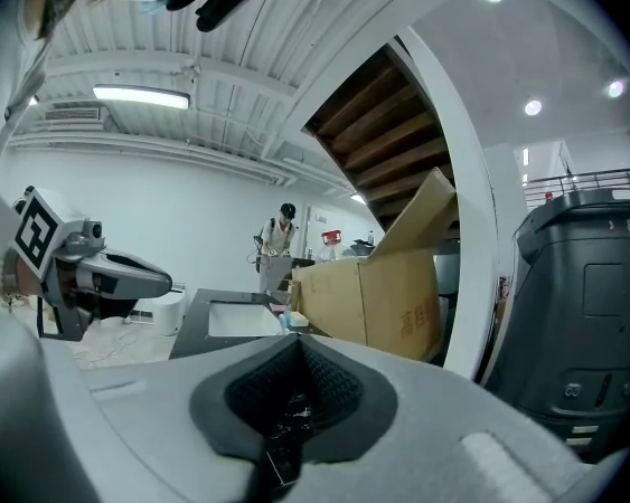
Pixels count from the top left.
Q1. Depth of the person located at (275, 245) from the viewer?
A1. Relative to the camera, the person located at (275, 245) sits at a depth of 79.0in.

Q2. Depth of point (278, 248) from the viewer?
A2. Relative to the camera, point (278, 248) sits at a depth of 79.4in.

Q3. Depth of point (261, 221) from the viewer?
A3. Relative to the camera, point (261, 221) sits at a depth of 107.0in.

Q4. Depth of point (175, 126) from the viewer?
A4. Relative to the camera, point (175, 126) sits at a depth of 63.8in.

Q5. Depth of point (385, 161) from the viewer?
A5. Relative to the camera, point (385, 161) sits at a depth of 67.5in.

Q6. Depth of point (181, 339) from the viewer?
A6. Relative to the camera, point (181, 339) sits at a depth of 13.5in.

